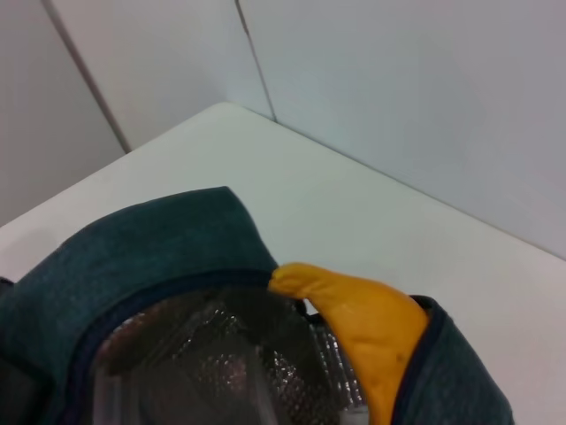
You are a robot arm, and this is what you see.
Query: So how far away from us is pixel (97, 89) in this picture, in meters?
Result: roughly 1.241 meters
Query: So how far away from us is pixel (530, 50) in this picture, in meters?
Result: roughly 0.306 meters
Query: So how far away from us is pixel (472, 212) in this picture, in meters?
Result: roughly 0.438 meters
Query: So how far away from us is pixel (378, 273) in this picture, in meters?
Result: roughly 0.418 meters
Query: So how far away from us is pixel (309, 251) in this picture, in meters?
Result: roughly 0.453 meters
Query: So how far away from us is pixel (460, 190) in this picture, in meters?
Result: roughly 0.432 meters
